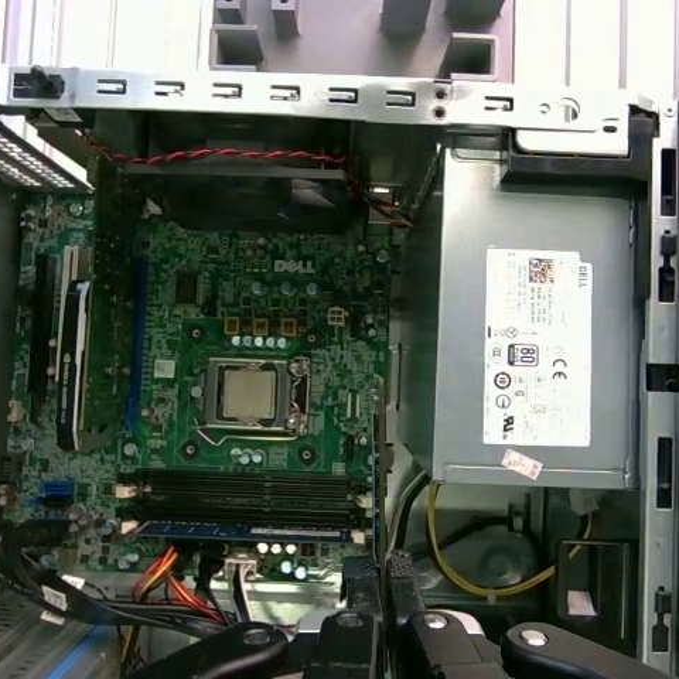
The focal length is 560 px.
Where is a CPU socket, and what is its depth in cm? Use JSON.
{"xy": [258, 395], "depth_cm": 35.6}
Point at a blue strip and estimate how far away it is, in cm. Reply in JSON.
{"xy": [92, 637], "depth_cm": 30.8}
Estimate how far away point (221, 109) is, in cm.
21.1
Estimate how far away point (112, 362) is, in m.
0.32
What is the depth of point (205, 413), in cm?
35.7
